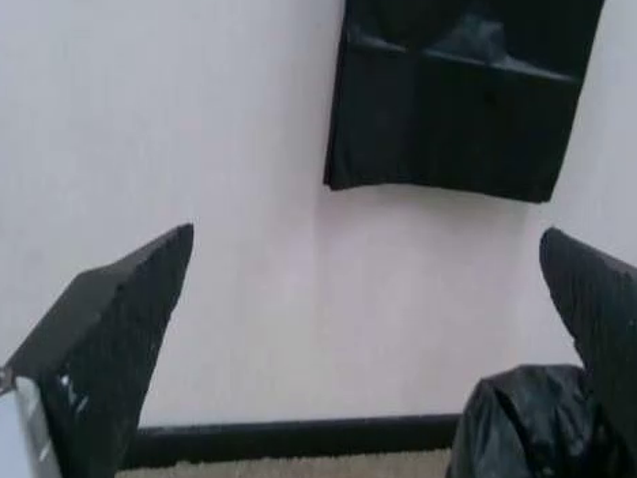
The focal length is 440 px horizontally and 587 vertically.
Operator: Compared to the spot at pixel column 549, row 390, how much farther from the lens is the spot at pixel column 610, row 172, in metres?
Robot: 0.20
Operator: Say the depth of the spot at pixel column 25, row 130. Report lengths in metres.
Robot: 0.48
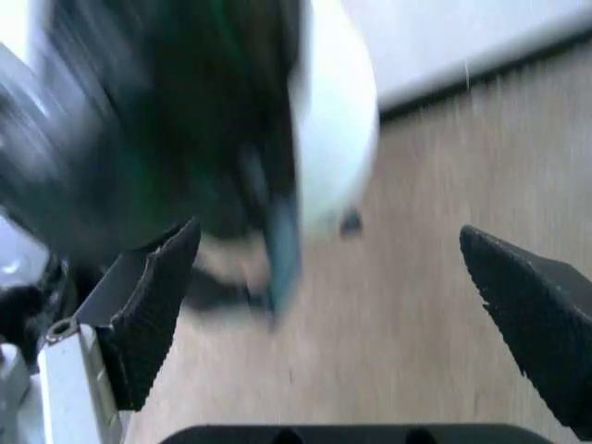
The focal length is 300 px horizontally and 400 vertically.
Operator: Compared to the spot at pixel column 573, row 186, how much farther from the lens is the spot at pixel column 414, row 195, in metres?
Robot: 0.13
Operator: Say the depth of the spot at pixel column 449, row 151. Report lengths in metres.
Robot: 0.57
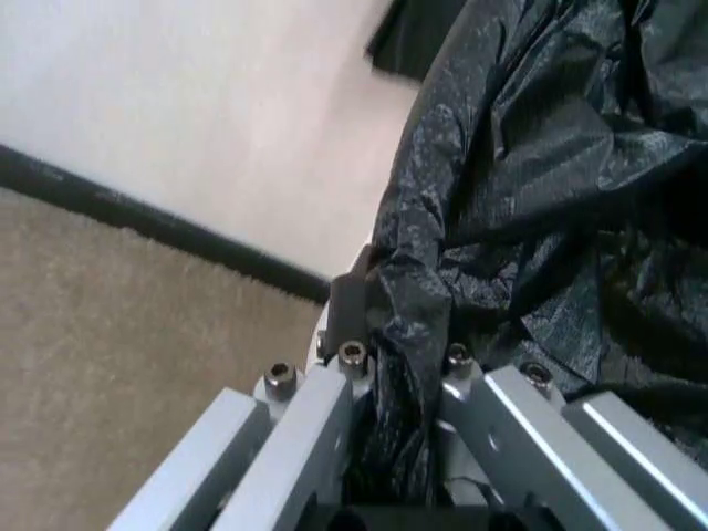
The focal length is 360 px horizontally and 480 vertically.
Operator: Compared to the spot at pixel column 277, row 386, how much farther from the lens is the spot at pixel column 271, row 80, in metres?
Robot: 0.26
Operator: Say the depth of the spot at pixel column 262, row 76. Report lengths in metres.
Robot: 0.35
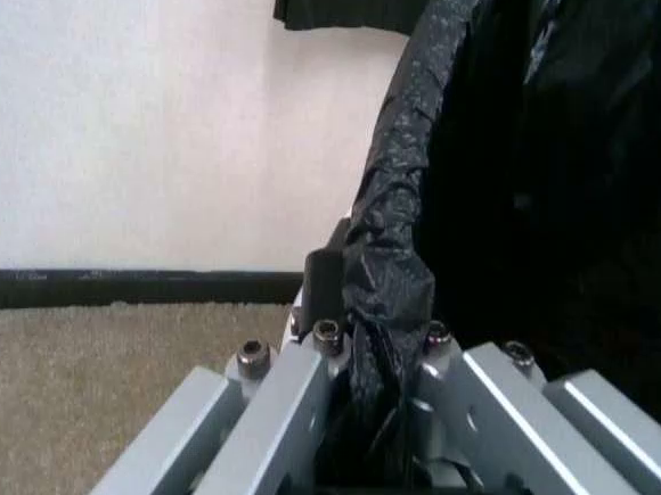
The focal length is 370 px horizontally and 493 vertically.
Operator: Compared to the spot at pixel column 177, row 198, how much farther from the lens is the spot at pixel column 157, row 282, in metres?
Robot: 0.07
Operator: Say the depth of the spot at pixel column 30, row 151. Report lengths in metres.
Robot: 0.36
